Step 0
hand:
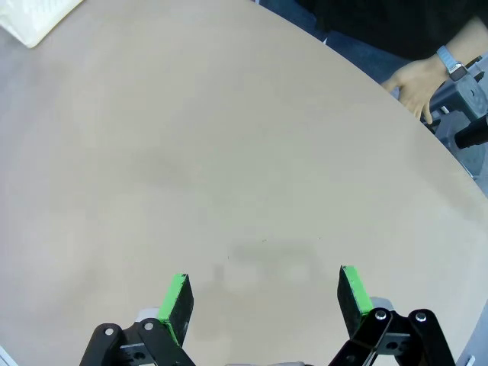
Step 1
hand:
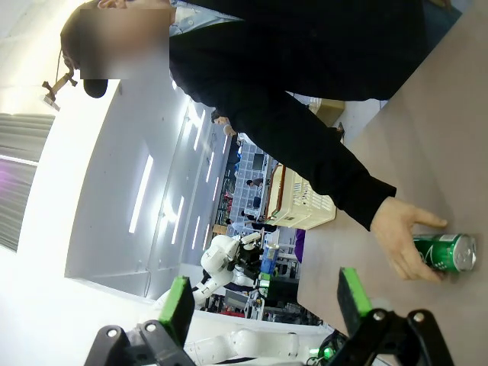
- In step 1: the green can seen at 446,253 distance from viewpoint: 27.3 centimeters
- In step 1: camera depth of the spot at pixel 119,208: 262.7 centimeters
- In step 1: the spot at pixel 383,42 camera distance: 43.8 centimeters
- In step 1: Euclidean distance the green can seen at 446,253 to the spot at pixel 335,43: 40.9 centimeters
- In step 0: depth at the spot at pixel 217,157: 26.9 centimeters
